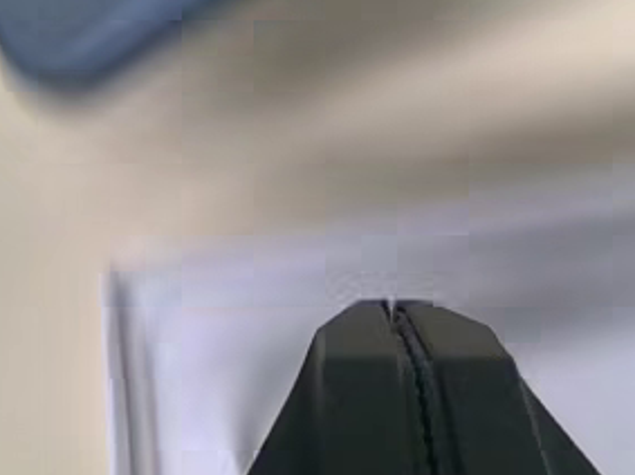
Query: Find the distance between the point at 398,406 and the camera.
(A) 7.0 cm
(B) 3.9 cm
(C) 12.6 cm
Result: A
Query: How far is the point at 523,440 from where the picture was taken?
(A) 2.2 cm
(B) 3.9 cm
(C) 6.8 cm
(D) 11.8 cm
Result: C
Query: Find the depth of the point at 151,312.
(A) 12.3 cm
(B) 21.0 cm
Result: B
Query: Is the point at 146,426 in excess of 7.8 cm from the lens?
(A) Yes
(B) No
Result: A
Query: How far from the camera would you say the point at 158,348 is?
(A) 20.3 cm
(B) 9.9 cm
Result: A
